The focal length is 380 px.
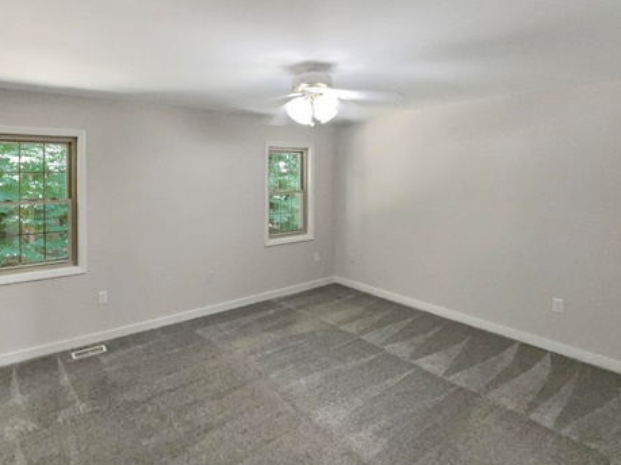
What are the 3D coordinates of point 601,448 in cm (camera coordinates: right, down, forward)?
(168, 126, 253)

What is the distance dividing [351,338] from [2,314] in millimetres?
3190

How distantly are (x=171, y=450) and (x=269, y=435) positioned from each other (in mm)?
600

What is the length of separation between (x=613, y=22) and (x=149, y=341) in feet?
13.3

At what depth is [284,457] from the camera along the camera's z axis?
7.35ft

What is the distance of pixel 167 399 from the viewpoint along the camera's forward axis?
2.73m

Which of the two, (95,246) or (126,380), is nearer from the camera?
(126,380)

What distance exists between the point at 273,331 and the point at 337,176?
262cm

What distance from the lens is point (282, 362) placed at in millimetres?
3374

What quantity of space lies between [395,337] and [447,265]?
1.11m

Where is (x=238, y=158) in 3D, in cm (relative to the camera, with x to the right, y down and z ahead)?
(-89, -89, 456)

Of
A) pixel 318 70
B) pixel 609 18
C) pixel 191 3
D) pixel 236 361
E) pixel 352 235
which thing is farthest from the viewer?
pixel 352 235

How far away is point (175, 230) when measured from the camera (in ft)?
13.4

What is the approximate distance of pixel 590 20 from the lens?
2051mm

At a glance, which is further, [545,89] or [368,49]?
[545,89]

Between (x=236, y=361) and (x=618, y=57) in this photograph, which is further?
(x=236, y=361)

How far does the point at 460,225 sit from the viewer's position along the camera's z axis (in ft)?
14.6

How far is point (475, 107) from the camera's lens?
4.21m

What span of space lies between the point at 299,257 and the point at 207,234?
4.91ft

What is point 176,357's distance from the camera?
11.0ft

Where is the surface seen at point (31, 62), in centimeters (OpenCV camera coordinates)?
(-184, -112, 231)

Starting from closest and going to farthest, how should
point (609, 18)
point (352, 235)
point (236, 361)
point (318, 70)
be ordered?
point (609, 18)
point (318, 70)
point (236, 361)
point (352, 235)

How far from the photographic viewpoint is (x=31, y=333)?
3.19 metres
